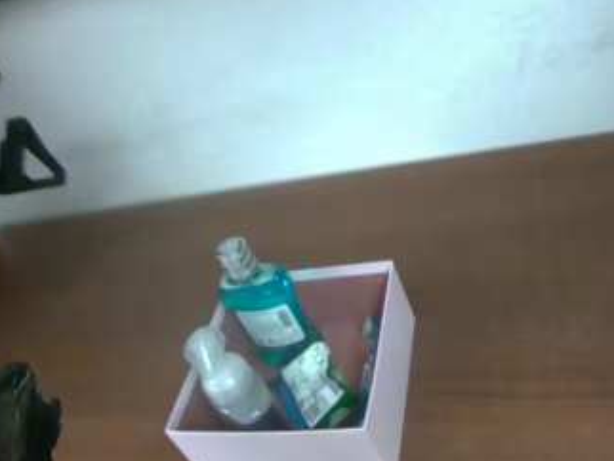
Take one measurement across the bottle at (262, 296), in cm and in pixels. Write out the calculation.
True size ≈ 6.6 cm
Edges: (237, 314), (289, 278)
Apparent size = √((289 − 237)² + (314 − 278)²) = 63 px
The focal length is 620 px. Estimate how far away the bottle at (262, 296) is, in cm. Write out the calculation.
Distance = focal length × true size / apparent size = 620 × 6.6 / 63 = 65.0 cm
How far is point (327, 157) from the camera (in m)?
0.970
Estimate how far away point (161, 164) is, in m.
1.051
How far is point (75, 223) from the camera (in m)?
1.124
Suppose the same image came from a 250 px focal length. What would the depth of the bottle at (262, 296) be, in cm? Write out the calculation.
Distance = focal length × true size / apparent size = 250 × 6.6 / 63 = 26.2 cm
